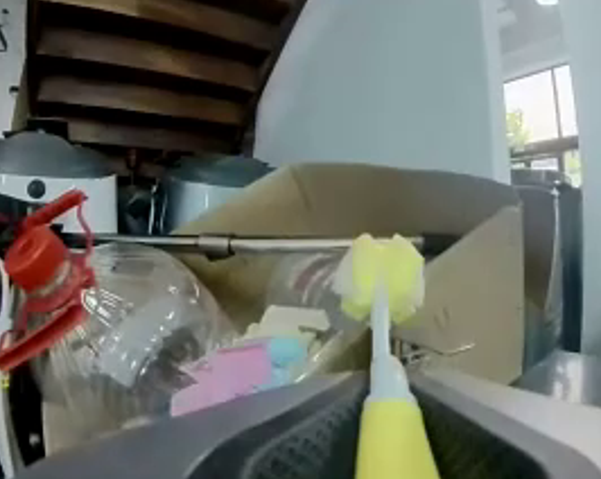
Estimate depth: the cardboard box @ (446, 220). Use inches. 20.5
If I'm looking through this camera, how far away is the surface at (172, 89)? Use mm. 1814
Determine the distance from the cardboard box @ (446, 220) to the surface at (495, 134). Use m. 0.459
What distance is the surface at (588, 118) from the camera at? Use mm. 1116
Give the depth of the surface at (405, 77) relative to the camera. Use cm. 104.4
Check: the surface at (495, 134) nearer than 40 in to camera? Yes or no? Yes
